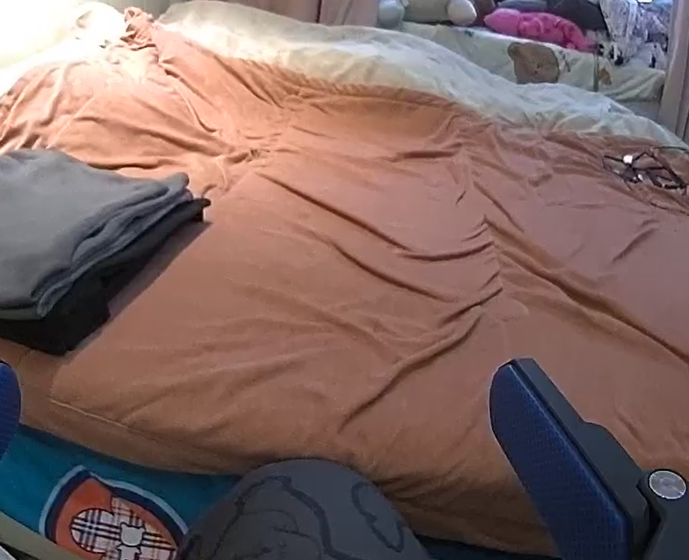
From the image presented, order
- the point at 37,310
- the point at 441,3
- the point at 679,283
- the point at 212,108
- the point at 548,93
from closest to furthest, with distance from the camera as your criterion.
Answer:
1. the point at 37,310
2. the point at 679,283
3. the point at 212,108
4. the point at 548,93
5. the point at 441,3

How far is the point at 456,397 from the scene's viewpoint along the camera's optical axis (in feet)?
1.465

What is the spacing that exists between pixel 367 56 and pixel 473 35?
0.710 meters

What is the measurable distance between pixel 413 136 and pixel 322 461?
3.057 feet

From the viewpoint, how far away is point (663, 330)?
1.876 ft

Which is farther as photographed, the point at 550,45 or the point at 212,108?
the point at 550,45

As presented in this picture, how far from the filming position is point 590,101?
142.8 centimetres

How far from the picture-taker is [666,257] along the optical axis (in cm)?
76.6

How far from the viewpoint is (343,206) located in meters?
0.785

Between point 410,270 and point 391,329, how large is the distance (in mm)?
128

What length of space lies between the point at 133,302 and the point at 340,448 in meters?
0.236

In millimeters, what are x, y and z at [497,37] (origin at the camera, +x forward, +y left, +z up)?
(1817, -567, 827)

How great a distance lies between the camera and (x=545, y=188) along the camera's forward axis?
3.228ft

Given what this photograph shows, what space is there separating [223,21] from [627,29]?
4.812 ft

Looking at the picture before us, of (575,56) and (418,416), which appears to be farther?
(575,56)

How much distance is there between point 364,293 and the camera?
58.6 centimetres

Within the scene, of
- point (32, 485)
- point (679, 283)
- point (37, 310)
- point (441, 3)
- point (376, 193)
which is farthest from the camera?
point (441, 3)

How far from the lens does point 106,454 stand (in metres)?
0.390

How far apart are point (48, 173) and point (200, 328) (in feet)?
1.026

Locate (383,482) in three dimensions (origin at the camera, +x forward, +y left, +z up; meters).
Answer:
(0.379, -0.031, -0.142)

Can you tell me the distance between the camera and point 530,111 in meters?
1.337

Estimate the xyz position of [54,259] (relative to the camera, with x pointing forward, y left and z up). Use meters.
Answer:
(0.408, 0.229, 0.011)
